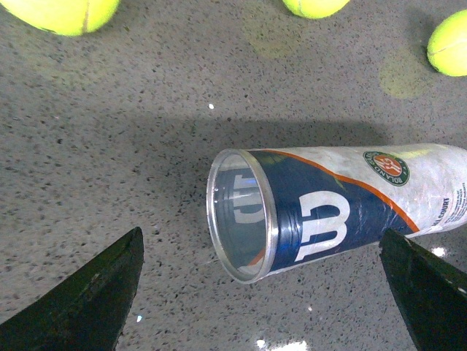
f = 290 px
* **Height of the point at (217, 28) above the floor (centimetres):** 0.0
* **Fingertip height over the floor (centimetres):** 9.3
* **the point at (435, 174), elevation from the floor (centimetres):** 6.8
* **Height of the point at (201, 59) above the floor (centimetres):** 0.0
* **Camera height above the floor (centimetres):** 18.4
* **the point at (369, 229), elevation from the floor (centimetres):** 6.7
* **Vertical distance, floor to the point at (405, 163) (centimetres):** 6.4
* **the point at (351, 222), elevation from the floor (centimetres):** 7.0
